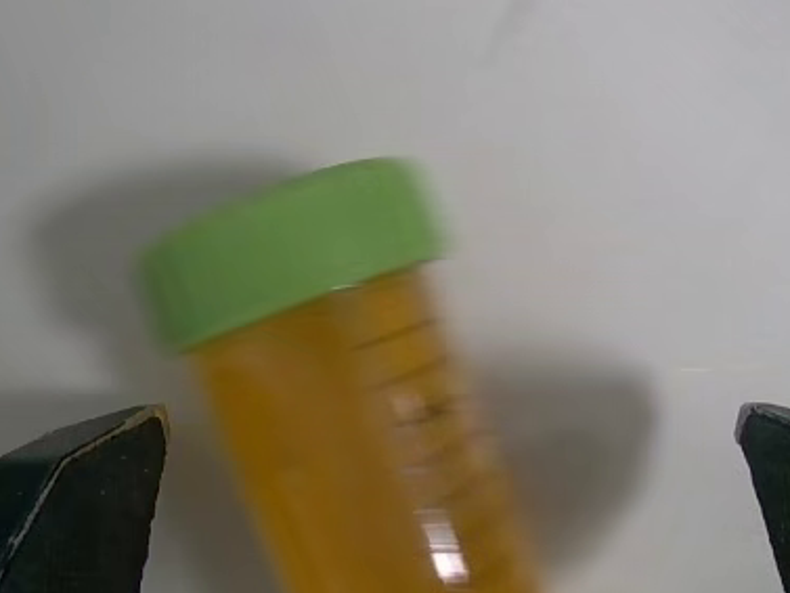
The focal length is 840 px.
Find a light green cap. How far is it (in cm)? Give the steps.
Pixel: (330, 229)
Endpoints: (150, 297), (423, 196)
Apparent size = sqrt((423 - 150)^2 + (297 - 196)^2) = 291 px
Actual size: about 3.3 cm
Depth = focal length * actual size / apparent size = 840 * 3.3 / 291 = 9.5 cm
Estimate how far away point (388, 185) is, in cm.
9.4
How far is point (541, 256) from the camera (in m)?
0.118
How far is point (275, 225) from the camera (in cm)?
8.9
